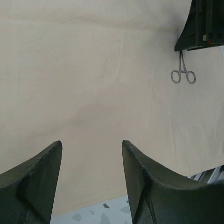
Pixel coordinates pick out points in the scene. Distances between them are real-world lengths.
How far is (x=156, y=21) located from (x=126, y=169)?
0.365 meters

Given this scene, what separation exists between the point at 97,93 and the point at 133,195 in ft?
0.746

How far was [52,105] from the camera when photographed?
28.1 centimetres

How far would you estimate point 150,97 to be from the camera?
0.358m

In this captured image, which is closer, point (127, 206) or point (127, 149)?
point (127, 149)

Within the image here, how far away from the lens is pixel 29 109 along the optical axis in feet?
0.876

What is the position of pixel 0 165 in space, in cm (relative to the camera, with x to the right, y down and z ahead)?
(-15.3, 7.4, 24.0)

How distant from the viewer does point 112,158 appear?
30.8cm

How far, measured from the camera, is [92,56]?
323 mm

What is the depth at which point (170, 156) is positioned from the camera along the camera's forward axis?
357mm

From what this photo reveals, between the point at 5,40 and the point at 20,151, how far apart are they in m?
0.169

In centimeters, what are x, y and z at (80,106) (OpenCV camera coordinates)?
(-5.2, -0.9, 29.9)

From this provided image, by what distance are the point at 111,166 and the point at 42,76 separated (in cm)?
18.5

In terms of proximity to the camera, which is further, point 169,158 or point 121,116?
point 169,158

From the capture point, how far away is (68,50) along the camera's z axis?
30.6 cm

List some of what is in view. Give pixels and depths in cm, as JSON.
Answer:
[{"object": "forceps", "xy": [183, 70], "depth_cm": 40.4}]

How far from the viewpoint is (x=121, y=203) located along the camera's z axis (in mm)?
305

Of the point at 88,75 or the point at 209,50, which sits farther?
the point at 209,50
